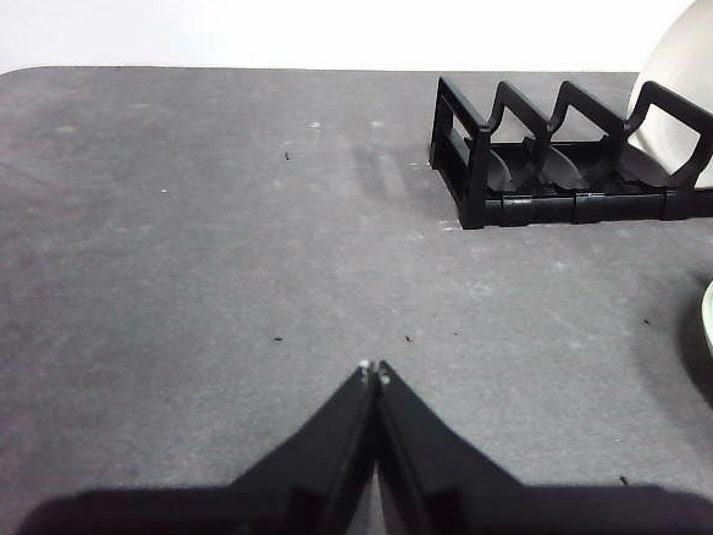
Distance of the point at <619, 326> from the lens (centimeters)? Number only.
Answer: 32.3
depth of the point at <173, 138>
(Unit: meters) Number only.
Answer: 0.521
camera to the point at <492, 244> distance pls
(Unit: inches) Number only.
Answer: 15.4
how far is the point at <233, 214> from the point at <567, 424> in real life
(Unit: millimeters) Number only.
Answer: 268
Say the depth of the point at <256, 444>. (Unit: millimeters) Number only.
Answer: 251
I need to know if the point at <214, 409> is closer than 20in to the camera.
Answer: Yes.
